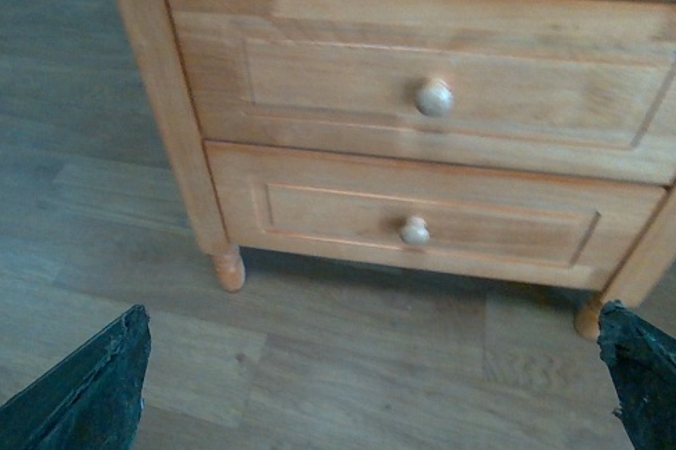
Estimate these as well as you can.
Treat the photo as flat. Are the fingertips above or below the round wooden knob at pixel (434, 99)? below
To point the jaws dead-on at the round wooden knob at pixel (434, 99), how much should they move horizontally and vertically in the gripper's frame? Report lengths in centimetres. 6.9 centimeters right, then 6.0 centimeters down
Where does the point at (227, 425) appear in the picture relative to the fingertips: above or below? below
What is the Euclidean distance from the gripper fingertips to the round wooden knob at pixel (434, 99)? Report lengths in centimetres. 29.6 centimeters
